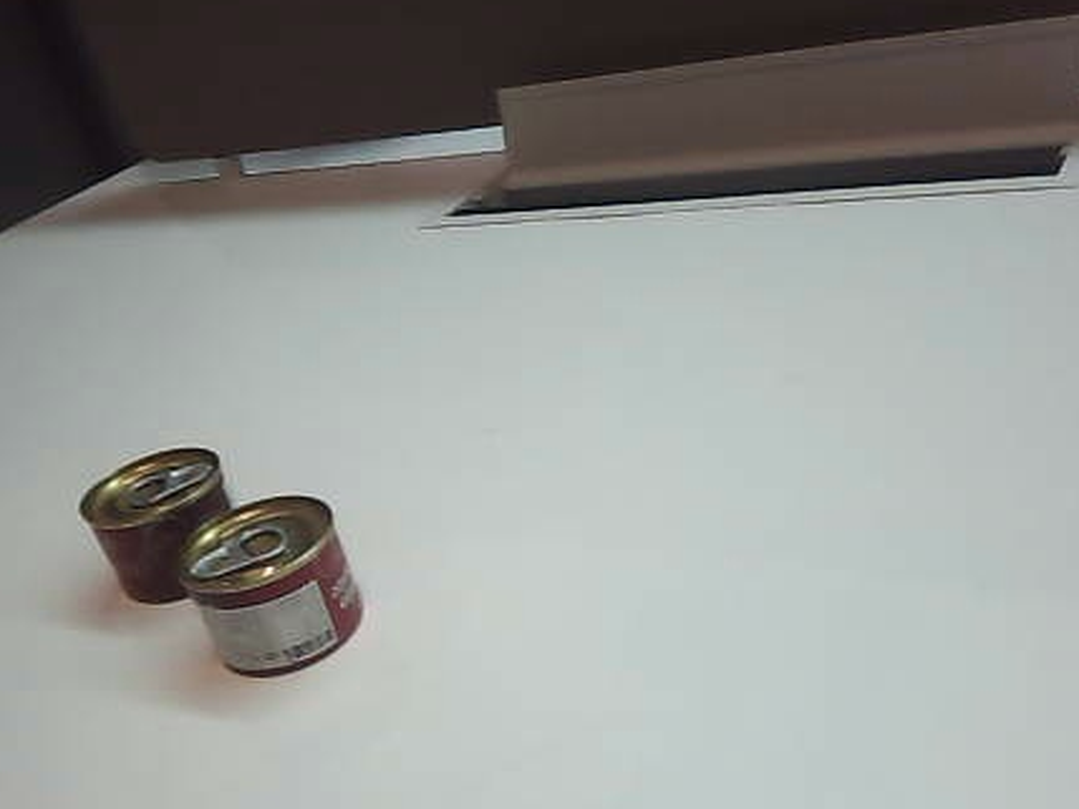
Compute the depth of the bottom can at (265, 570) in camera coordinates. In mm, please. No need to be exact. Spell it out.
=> three hundred sixty-five millimetres
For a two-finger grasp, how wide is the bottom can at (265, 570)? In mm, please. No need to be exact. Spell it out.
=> fifty millimetres
